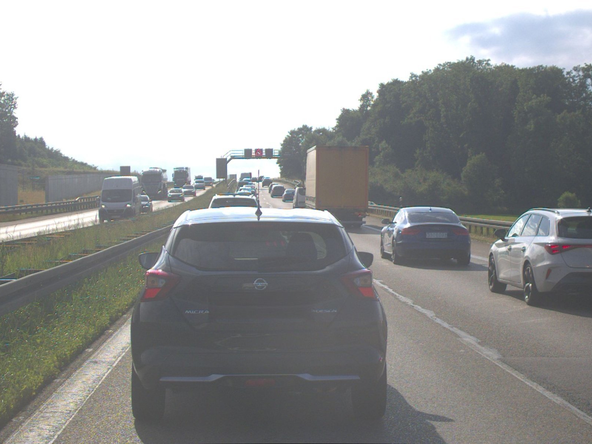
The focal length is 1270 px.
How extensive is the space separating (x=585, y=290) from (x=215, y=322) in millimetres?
10597

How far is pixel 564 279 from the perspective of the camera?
58.2 feet

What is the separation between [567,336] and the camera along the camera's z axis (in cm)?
1461

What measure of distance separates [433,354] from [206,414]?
4.33 m

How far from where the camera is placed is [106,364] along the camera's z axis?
38.5ft

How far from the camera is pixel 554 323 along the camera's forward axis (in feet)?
53.0

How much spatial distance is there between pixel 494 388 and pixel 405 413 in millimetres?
1605

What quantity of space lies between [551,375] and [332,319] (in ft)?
12.1

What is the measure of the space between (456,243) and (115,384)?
19.4 meters

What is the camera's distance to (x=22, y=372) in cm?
986

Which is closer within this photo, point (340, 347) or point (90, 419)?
point (340, 347)

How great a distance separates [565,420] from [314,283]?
2155 mm

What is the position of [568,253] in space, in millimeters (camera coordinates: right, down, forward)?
(3836, 440, 17818)

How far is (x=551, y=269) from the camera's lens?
1813 centimetres

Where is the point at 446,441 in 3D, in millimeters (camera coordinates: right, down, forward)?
(956, 1392, 8074)

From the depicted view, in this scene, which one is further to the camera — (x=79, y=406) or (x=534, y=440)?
(x=79, y=406)

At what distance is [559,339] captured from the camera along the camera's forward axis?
14.2 metres

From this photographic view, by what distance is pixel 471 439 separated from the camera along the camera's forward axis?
26.7ft

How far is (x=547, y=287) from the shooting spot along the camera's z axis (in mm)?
18230

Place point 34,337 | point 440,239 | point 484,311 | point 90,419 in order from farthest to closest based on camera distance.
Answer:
point 440,239 → point 484,311 → point 34,337 → point 90,419

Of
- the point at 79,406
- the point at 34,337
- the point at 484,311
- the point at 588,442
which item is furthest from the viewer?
the point at 484,311

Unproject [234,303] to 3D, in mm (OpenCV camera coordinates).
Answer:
(-392, 519, 8093)

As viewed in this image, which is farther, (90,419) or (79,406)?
(79,406)
